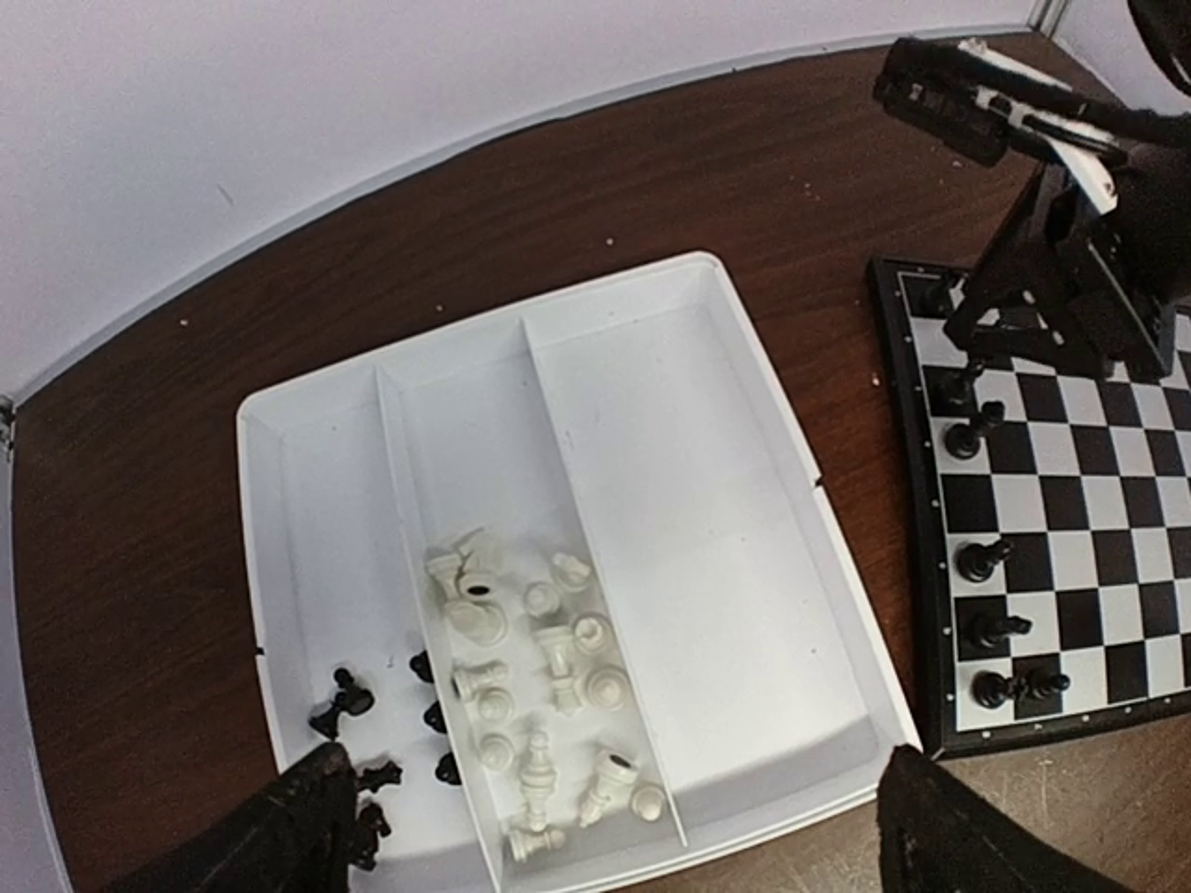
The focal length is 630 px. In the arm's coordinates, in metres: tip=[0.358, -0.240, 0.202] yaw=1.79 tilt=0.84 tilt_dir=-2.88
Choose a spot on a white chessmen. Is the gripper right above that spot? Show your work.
White chessmen: at (618, 773)
Going straight down, the gripper lands at: (637, 747)
Offset right in the picture ≈ -0.007 m
Offset up in the picture ≈ -0.011 m
Picture right, in the arm's axes = (cos(yaw), sin(yaw)) = (cos(1.79), sin(1.79)) = (-0.217, 0.976)
Picture up, in the arm's axes = (-sin(yaw), cos(yaw)) = (-0.976, -0.217)
Move = offset right · picture right + offset up · picture up = -0.007 · (-0.217, 0.976) + (-0.011) · (-0.976, -0.217) = (0.012, -0.004) m
Goal = tip + move = (0.358, -0.240) + (0.012, -0.004) = (0.370, -0.244) m
Length of the move = √(0.012² + (-0.004)²) = 0.013 m
Lined up (within 0.02 m)? 0.013 < 0.02, so yes
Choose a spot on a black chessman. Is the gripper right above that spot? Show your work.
Black chessman: at (964, 436)
Going straight down, the gripper lands at: (637, 747)
Offset right in the picture ≈ 0.169 m
Offset up in the picture ≈ 0.140 m
Picture right, in the arm's axes = (cos(yaw), sin(yaw)) = (cos(1.79), sin(1.79)) = (-0.217, 0.976)
Picture up, in the arm's axes = (-sin(yaw), cos(yaw)) = (-0.976, -0.217)
Move = offset right · picture right + offset up · picture up = 0.169 · (-0.217, 0.976) + 0.140 · (-0.976, -0.217) = (-0.173, 0.135) m
Goal = tip + move = (0.358, -0.240) + (-0.173, 0.135) = (0.185, -0.105) m
Length of the move = √((-0.173)² + 0.135²) = 0.219 m
Lined up (within 0.02 m)? 0.219 ≥ 0.02, so no
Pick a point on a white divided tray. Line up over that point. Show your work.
White divided tray: at (605, 423)
Going straight down, the gripper lands at: (637, 747)
Offset right in the picture ≈ -0.015 m
Offset up in the picture ≈ 0.159 m
Picture right, in the arm's axes = (cos(yaw), sin(yaw)) = (cos(1.79), sin(1.79)) = (-0.217, 0.976)
Picture up, in the arm's axes = (-sin(yaw), cos(yaw)) = (-0.976, -0.217)
Move = offset right · picture right + offset up · picture up = -0.015 · (-0.217, 0.976) + 0.159 · (-0.976, -0.217) = (-0.152, -0.049) m
Goal = tip + move = (0.358, -0.240) + (-0.152, -0.049) = (0.206, -0.289) m
Length of the move = √((-0.152)² + (-0.049)²) = 0.160 m
Lined up before the move (within 0.02 m)? 0.160 ≥ 0.02, so no
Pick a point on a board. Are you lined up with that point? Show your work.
Board: at (1082, 475)
Going straight down, the gripper lands at: (637, 747)
Offset right in the picture ≈ 0.251 m
Offset up in the picture ≈ 0.120 m
Picture right, in the arm's axes = (cos(yaw), sin(yaw)) = (cos(1.79), sin(1.79)) = (-0.217, 0.976)
Picture up, in the arm's axes = (-sin(yaw), cos(yaw)) = (-0.976, -0.217)
Move = offset right · picture right + offset up · picture up = 0.251 · (-0.217, 0.976) + 0.120 · (-0.976, -0.217) = (-0.172, 0.219) m
Goal = tip + move = (0.358, -0.240) + (-0.172, 0.219) = (0.186, -0.021) m
Length of the move = √((-0.172)² + 0.219²) = 0.278 m
Lined up (within 0.02 m)? 0.278 ≥ 0.02, so no
